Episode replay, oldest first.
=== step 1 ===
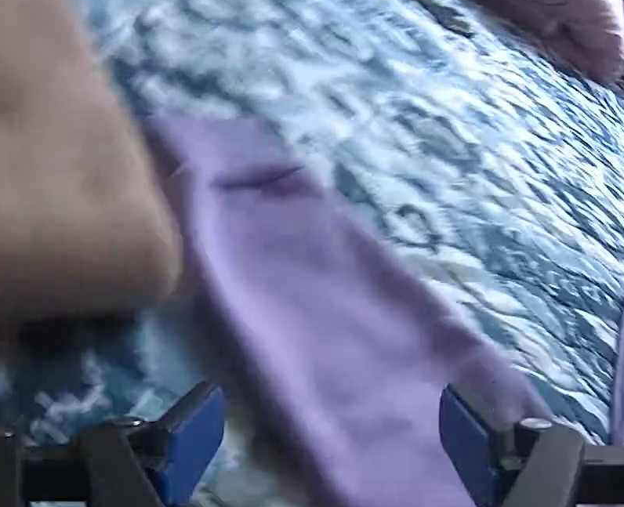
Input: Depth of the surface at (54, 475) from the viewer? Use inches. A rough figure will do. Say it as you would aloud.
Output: three inches
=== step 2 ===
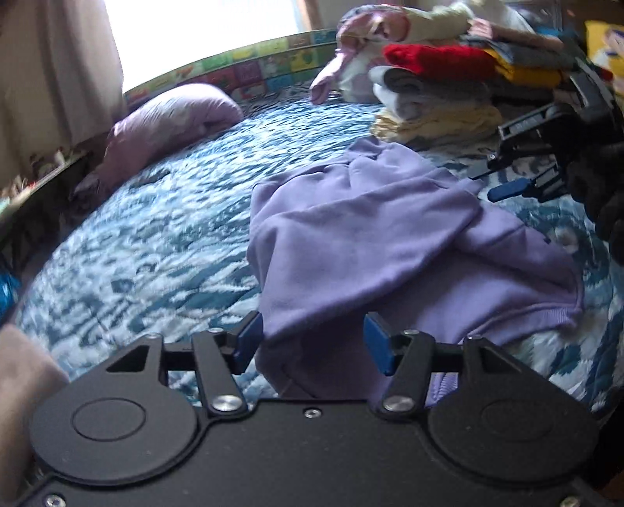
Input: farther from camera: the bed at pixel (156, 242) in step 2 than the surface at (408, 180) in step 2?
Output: yes
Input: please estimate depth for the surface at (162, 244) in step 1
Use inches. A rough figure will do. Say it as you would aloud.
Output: eight inches
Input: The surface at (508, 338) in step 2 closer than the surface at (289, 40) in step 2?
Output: yes
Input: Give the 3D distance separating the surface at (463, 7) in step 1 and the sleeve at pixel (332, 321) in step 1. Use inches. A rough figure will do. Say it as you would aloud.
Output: thirty-five inches
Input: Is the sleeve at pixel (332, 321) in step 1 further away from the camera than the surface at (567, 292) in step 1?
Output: no
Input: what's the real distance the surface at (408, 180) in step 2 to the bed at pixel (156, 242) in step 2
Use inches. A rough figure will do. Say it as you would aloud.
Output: sixteen inches
